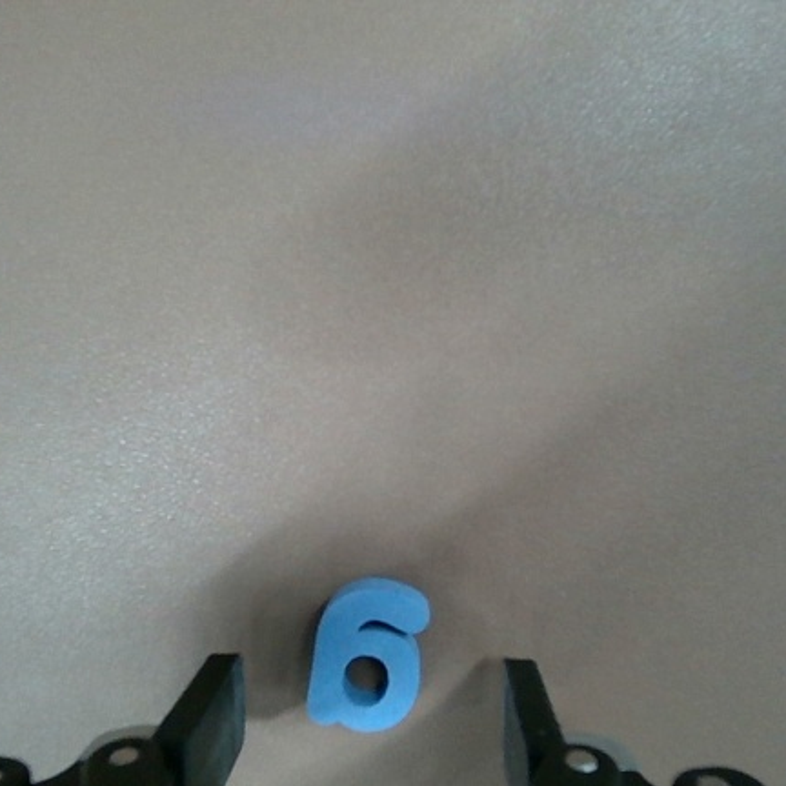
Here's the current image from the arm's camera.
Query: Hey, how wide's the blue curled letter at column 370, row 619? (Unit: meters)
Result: 0.022 m
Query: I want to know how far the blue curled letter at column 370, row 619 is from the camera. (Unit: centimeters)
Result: 15.1 cm
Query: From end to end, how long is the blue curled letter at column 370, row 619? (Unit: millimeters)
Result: 34 mm
